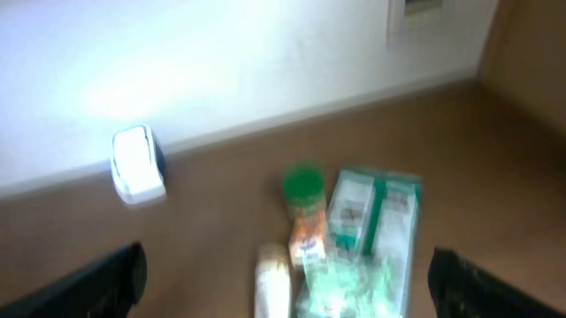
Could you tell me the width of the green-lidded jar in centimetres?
Around 6.0 centimetres, I'd say.

